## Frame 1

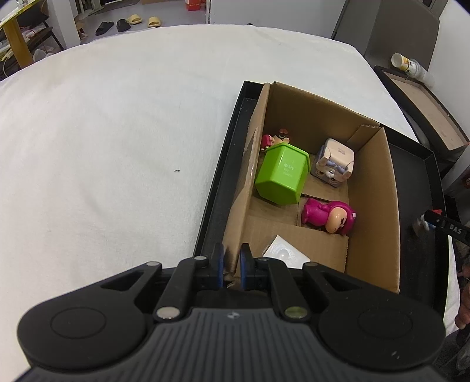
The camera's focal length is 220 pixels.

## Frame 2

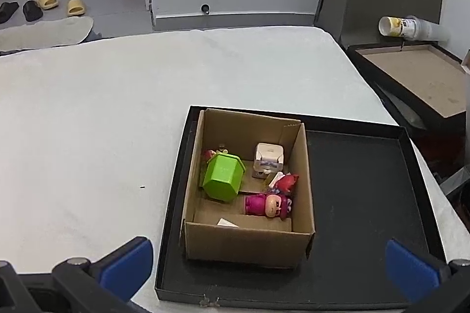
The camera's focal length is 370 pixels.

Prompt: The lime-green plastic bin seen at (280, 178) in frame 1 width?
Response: ~1.9 inches.

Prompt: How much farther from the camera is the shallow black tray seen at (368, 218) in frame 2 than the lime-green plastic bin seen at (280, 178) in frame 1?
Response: 13.8 inches.

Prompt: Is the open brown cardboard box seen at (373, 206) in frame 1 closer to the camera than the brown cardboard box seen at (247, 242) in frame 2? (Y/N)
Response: Y.

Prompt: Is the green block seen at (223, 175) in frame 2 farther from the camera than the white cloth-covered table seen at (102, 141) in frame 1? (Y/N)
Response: Y.

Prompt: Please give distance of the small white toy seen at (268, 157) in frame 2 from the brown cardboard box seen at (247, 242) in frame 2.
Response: ~6.4 inches.

